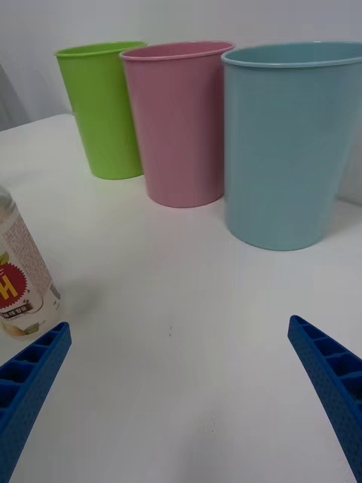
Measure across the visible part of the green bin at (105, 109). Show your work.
Real size ≈ 25.8 cm
Edges: (100, 43), (100, 177)
Apparent size = 177 - 43 = 134 px
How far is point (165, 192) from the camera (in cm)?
49.1
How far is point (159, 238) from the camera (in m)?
0.441
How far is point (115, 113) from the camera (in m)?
0.523
